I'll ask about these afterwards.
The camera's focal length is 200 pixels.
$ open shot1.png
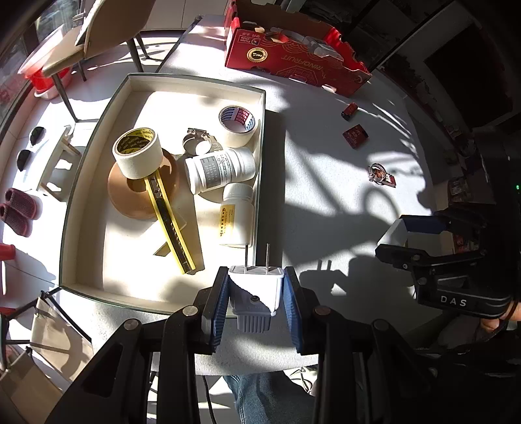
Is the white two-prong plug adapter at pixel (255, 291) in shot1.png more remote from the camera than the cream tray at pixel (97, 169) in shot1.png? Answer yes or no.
no
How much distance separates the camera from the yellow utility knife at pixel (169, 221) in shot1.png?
approx. 184 millimetres
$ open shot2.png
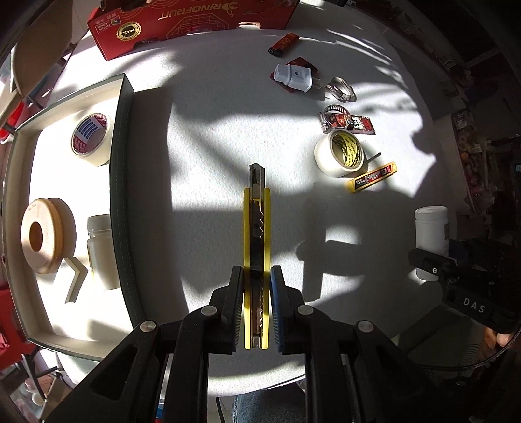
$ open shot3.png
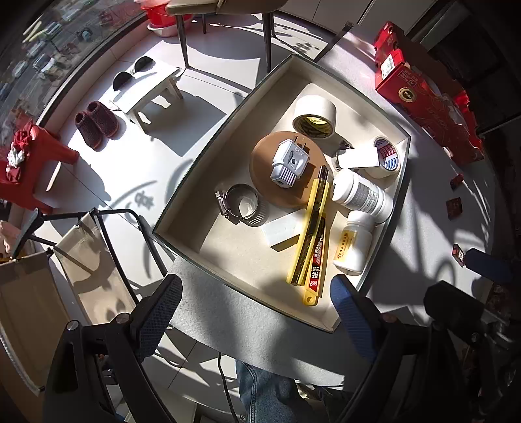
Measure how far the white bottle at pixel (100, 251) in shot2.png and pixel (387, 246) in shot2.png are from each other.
approx. 315 millimetres
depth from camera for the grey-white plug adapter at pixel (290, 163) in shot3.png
approx. 180 millimetres
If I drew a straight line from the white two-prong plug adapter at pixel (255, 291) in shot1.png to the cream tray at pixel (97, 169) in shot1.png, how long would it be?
approx. 231 millimetres
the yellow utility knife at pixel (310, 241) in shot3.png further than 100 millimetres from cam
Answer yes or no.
yes
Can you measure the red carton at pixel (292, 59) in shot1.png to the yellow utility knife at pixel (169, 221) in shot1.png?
approx. 333 millimetres
